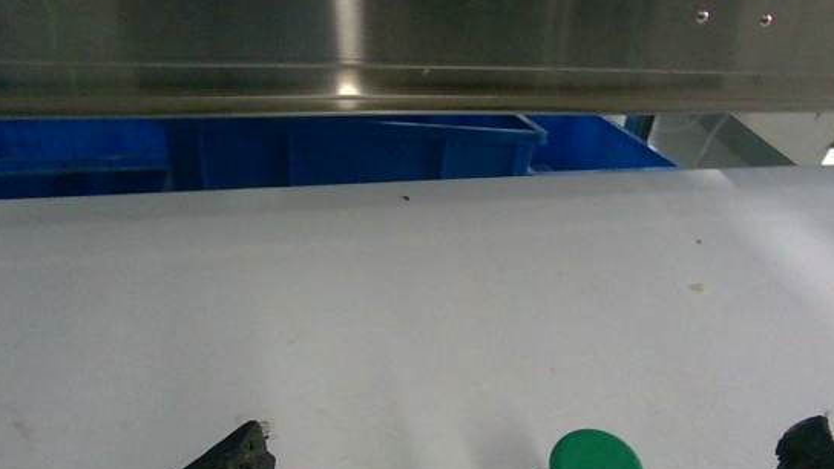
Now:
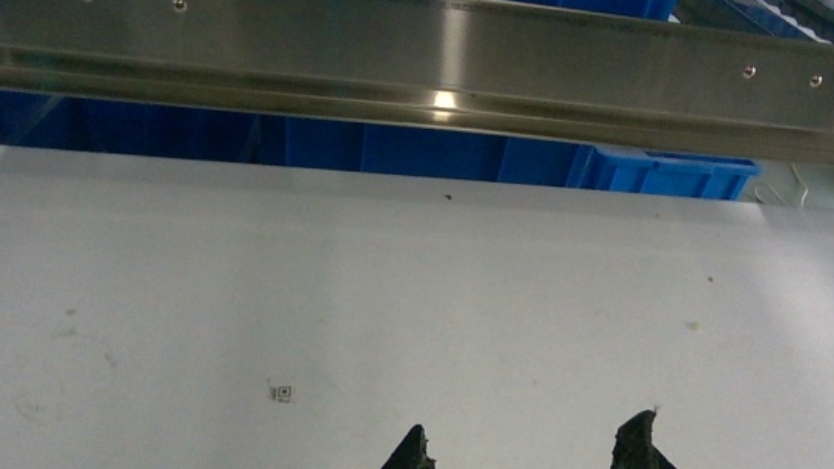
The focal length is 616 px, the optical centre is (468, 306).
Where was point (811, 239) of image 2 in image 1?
[778, 194]
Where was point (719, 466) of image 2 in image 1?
[775, 423]
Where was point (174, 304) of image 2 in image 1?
[100, 350]
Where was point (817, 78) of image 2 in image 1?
[767, 18]
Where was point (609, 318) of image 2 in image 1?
[610, 292]
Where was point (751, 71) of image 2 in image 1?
[704, 15]
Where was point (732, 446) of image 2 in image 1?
[780, 400]
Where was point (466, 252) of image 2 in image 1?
[439, 248]
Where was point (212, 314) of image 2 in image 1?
[151, 355]
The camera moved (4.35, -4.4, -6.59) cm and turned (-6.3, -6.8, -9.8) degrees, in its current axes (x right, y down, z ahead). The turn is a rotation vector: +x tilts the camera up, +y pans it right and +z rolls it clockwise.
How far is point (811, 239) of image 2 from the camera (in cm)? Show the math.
Match in image 1: (778, 194)
Lens distortion: small
Corrected for the turn = (778, 194) rotated by (6.3, 6.8, 9.8) degrees = (907, 179)
Parallax in x = 907 − 811 = 96 px
Pixels from centre = 907 − 468 = 439 px
Depth = (focal length × move right − pixels from centre × move ahead) / parallax = (616 × 4.35 − 439 × (-6.59)) / 96 = (2679.6 − (-2893.01)) / 96 = 5572.61 / 96 = 58.0 cm
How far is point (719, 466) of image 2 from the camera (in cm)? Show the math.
Match in image 1: (775, 423)
Lens distortion: small
Corrected for the turn = (775, 423) rotated by (6.3, 6.8, 9.8) degrees = (844, 419)
Parallax in x = 844 − 719 = 125 px
Pixels from centre = 844 − 468 = 376 px
Depth = (focal length × move right − pixels from centre × move ahead) / parallax = (616 × 4.35 − 376 × (-6.59)) / 125 = (2679.6 − (-2477.84)) / 125 = 5157.44 / 125 = 41.3 cm
